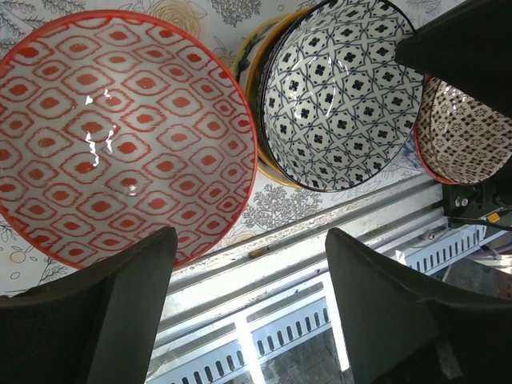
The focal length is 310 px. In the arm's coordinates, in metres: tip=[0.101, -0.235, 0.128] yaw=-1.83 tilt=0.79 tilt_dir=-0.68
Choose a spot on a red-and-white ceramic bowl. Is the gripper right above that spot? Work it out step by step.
Red-and-white ceramic bowl: pixel (126, 127)
Where the gripper would land: (238, 226)
Offset right in the picture ≈ -0.052 m
Offset up in the picture ≈ 0.052 m
Picture right, in the arm's axes = (cos(yaw), sin(yaw)) = (cos(-1.83), sin(-1.83)) = (-0.256, -0.967)
Picture up, in the arm's axes = (-sin(yaw), cos(yaw)) = (0.967, -0.256)
Move = offset right * picture right + offset up * picture up = -0.052 * (-0.256, -0.967) + 0.052 * (0.967, -0.256) = (0.064, 0.037) m
New position = tip + move = (0.101, -0.235) + (0.064, 0.037) = (0.165, -0.198) m
Length of the move = sqrt(0.064^2 + 0.037^2) = 0.074 m
Lined up (within 0.02 m)? 0.074 >= 0.02, so no
